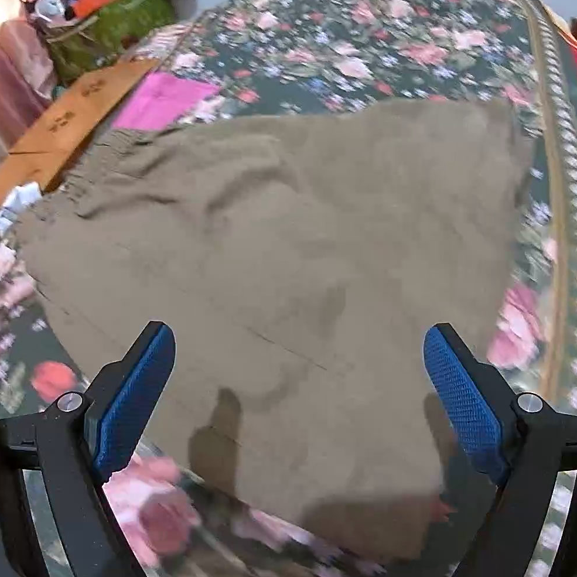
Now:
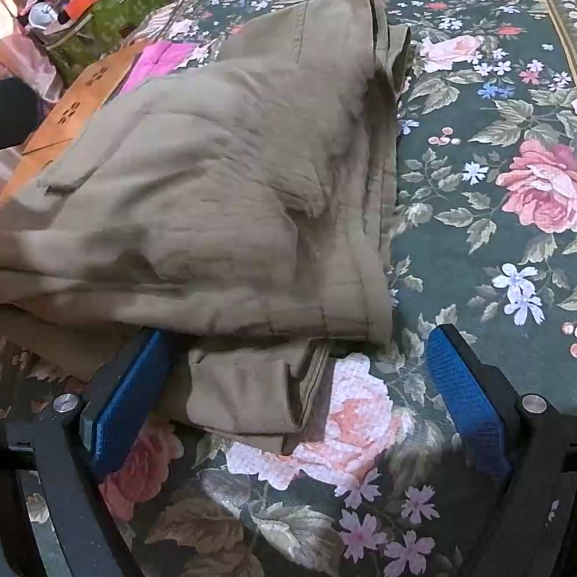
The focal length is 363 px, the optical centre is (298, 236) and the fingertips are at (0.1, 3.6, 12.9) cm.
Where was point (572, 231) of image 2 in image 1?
[517, 368]
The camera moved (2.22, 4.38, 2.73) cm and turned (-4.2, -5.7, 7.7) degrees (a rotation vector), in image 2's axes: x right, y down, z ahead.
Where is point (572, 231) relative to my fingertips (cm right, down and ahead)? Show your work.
Same point in image 1: (517, 368)
Lens distortion: too large to triangulate
Depth ≈ 12.2 cm
Right of the camera ≈ 11.7 cm
Down from the camera ≈ -0.2 cm
From the fingertips = (right, down, depth) − fingertips = (11.7, -0.2, 12.2) − (0.1, 3.6, 12.9) = (11.6, -3.8, -0.7) cm
If I closed now, would that point be between the fingertips? no
